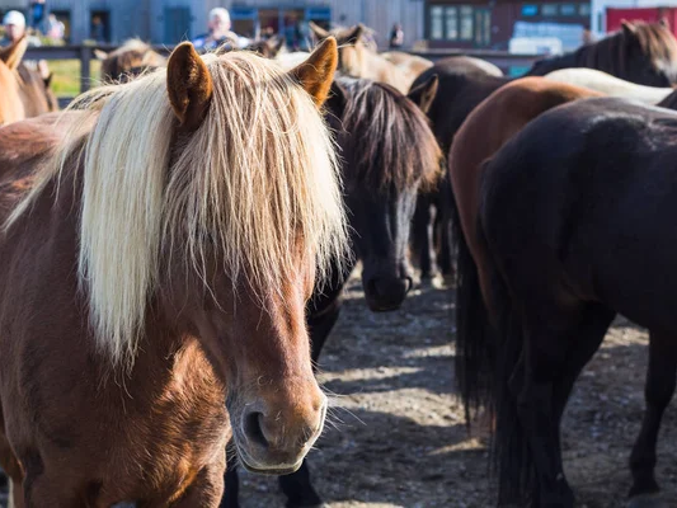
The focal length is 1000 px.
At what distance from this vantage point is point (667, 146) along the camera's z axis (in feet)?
11.8

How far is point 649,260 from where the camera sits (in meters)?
3.51

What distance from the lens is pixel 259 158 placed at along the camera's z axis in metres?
1.92

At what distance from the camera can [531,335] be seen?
393cm

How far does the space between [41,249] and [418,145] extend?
6.64ft

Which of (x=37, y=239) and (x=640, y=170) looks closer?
(x=37, y=239)

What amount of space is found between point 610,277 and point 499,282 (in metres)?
0.67

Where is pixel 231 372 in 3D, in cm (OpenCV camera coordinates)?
(-20, 23, 190)

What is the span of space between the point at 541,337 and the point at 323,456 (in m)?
1.26

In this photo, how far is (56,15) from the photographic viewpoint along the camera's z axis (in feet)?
105

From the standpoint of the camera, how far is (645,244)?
3.52 m

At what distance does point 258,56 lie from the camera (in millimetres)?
2170

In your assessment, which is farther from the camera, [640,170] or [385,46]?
[385,46]

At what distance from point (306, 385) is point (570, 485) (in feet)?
9.08

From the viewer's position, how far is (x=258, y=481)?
4.39 metres

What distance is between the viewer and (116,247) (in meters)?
2.01

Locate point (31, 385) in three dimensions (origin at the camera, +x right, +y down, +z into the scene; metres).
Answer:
(-0.68, 0.29, 2.22)

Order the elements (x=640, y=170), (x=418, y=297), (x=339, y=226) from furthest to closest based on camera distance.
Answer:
(x=418, y=297), (x=640, y=170), (x=339, y=226)

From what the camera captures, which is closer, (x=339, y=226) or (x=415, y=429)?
(x=339, y=226)

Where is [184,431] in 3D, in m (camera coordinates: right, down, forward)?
(-0.35, 0.41, 2.30)

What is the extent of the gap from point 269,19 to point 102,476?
30279mm

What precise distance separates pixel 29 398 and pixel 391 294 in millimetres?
1812

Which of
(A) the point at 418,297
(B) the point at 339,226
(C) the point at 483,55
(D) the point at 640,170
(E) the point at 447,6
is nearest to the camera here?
(B) the point at 339,226
